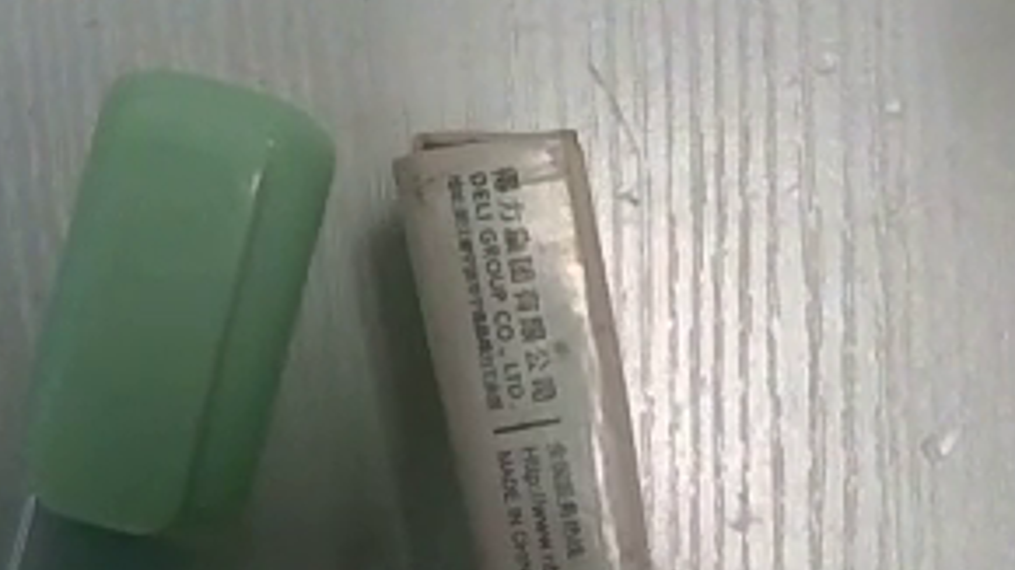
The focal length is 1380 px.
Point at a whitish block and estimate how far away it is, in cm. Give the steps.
Position in the image: (526, 435)
Opposite edges: (453, 444), (629, 413)
Apparent span = sqrt((629 - 453)**2 + (444 - 413)**2) = 179 px
Physical span ~ 1.6 cm
Distance = focal length * physical span / apparent span = 1380 * 1.6 / 179 = 12.3 cm
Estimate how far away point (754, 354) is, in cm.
15.6
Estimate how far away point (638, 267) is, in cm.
15.4
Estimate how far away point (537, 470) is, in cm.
12.2
